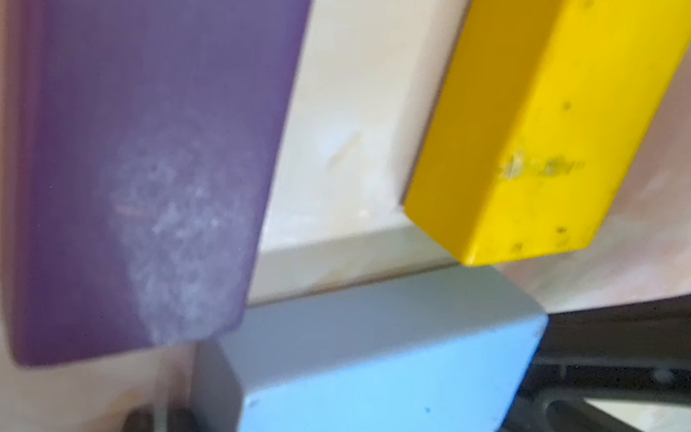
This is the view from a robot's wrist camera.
> What depth would a depth sensor at the camera report for the surface at (489, 320)?
[A] 0.195 meters
[B] 0.110 meters
[C] 0.608 meters
[D] 0.344 meters
B
> What's the distance between the surface at (101, 378) and the surface at (289, 192)?
[A] 0.039 meters
[B] 0.058 meters
A
> Does the surface at (547, 378) appear closer to the camera than the surface at (101, 378) in this picture?
[A] Yes
[B] No
B
